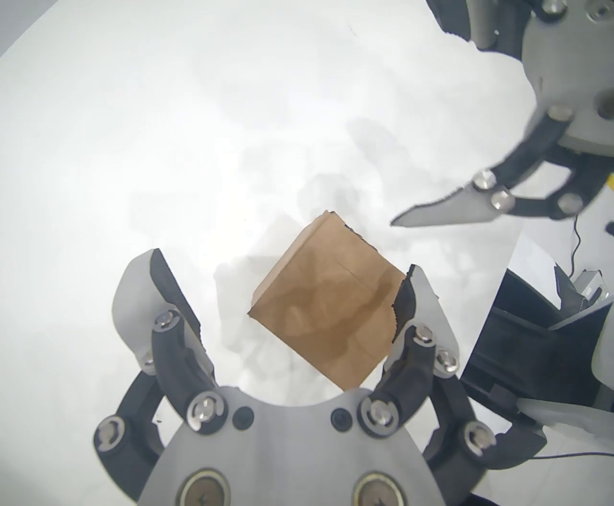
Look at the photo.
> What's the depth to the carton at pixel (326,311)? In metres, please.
0.131 m
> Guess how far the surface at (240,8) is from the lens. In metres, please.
0.234 m
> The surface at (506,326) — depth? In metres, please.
0.544 m
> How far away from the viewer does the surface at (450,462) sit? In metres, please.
0.055 m
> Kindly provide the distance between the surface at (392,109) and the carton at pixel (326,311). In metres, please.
0.252 m
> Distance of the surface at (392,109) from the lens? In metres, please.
0.253 m
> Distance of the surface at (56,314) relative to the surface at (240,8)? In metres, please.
0.358 m
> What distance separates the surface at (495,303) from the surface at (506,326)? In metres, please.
0.061 m
